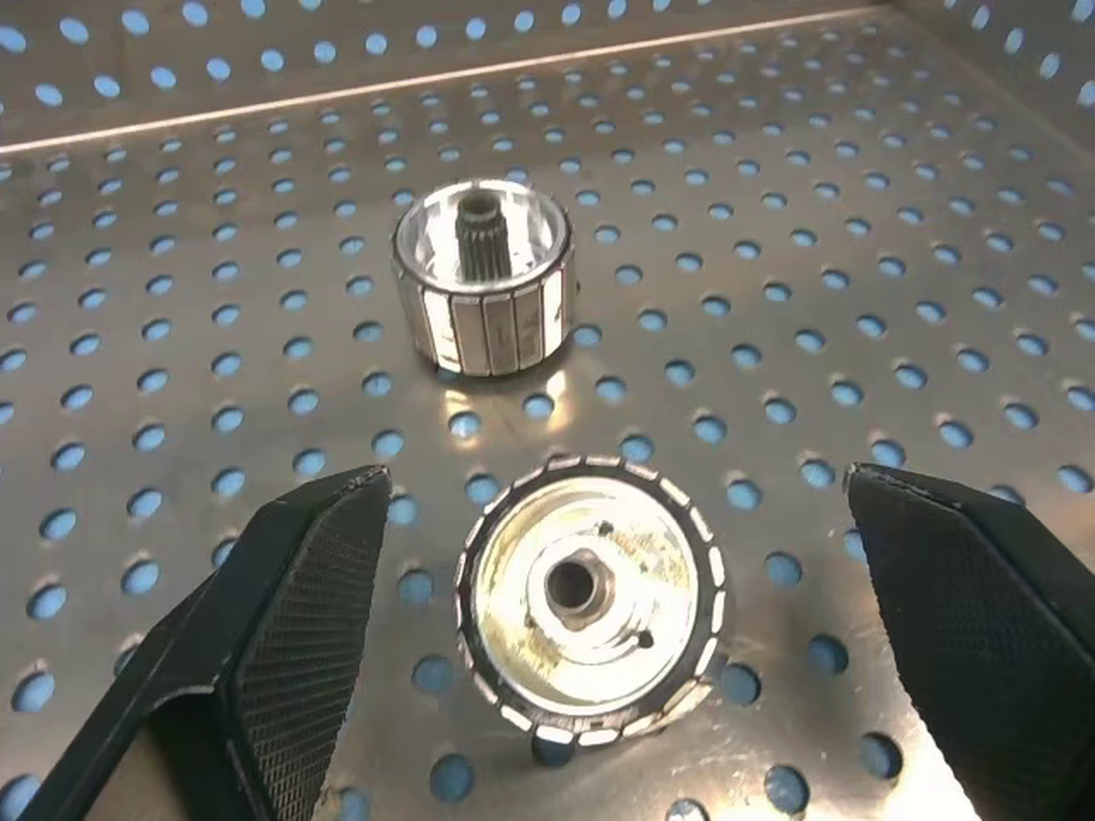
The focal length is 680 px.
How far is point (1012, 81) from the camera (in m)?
0.226
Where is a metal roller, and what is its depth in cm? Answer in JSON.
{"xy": [481, 248], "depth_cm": 15.2}
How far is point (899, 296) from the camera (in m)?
0.177
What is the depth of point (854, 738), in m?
0.115
